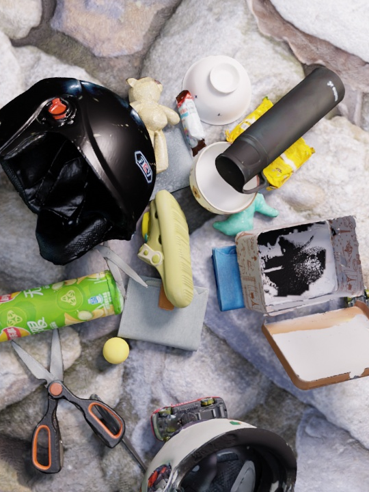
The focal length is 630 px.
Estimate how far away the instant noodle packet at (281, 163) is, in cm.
102.6
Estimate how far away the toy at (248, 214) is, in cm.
102.0
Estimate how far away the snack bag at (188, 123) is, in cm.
100.9
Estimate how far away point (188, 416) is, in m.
0.952
